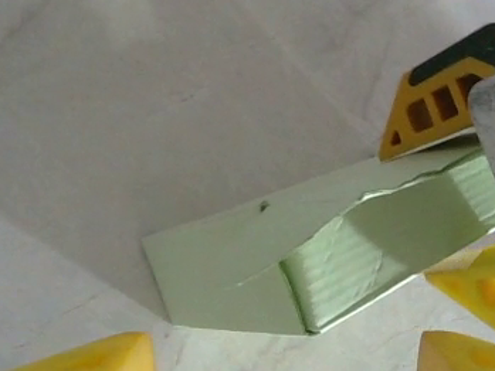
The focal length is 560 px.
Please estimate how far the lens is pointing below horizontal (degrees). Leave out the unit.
59
